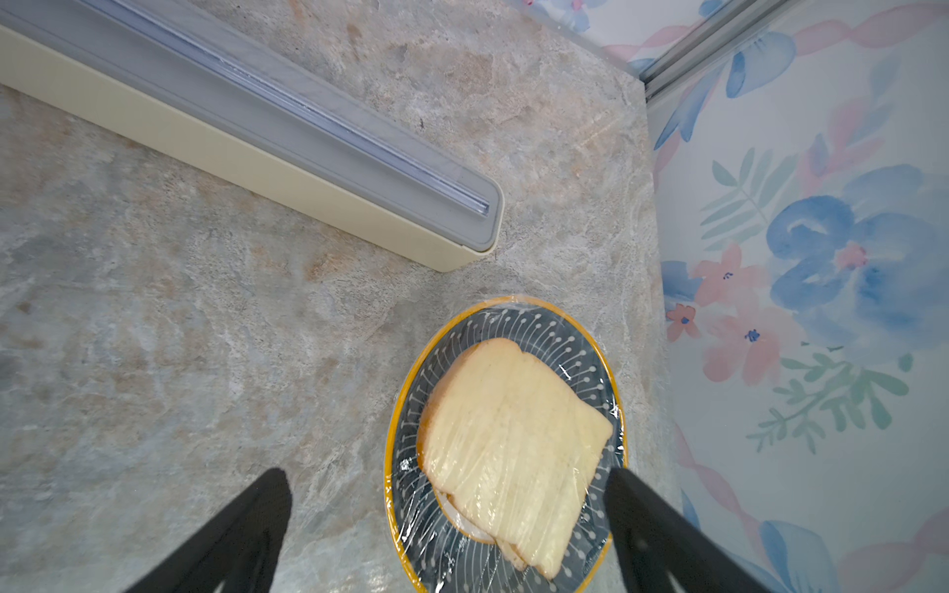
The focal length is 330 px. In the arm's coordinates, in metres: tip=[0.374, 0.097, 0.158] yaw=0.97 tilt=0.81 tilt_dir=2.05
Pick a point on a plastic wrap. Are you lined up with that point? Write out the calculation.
Plastic wrap: pixel (450, 554)
Spot straight below the gripper: (356, 421)
Error right in the image ≈ 0.065 m
Error up in the image ≈ -0.083 m
Image right, in the arm's axes = (cos(yaw), sin(yaw)) = (cos(0.97), sin(0.97)) = (0.565, 0.825)
Image up, in the arm's axes = (-sin(yaw), cos(yaw)) = (-0.825, 0.565)
Move = error right · image right + error up · image up = 0.065 · (0.565, 0.825) + (-0.083) · (-0.825, 0.565) = (0.105, 0.007) m
New position = tip + move = (0.374, 0.097) + (0.105, 0.007) = (0.479, 0.104) m
Distance to move = √(0.105² + 0.007²) = 0.105 m
Lined up (within 0.02 m)? 0.105 ≥ 0.02, so no
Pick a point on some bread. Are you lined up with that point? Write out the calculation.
Bread: pixel (512, 439)
Spot straight below the gripper: (356, 421)
Error right in the image ≈ 0.106 m
Error up in the image ≈ -0.013 m
Image right, in the arm's axes = (cos(yaw), sin(yaw)) = (cos(0.97), sin(0.97)) = (0.565, 0.825)
Image up, in the arm's axes = (-sin(yaw), cos(yaw)) = (-0.825, 0.565)
Move = error right · image right + error up · image up = 0.106 · (0.565, 0.825) + (-0.013) · (-0.825, 0.565) = (0.071, 0.080) m
New position = tip + move = (0.374, 0.097) + (0.071, 0.080) = (0.445, 0.177) m
Distance to move = √(0.071² + 0.080²) = 0.107 m
Lined up (within 0.02 m)? 0.107 ≥ 0.02, so no
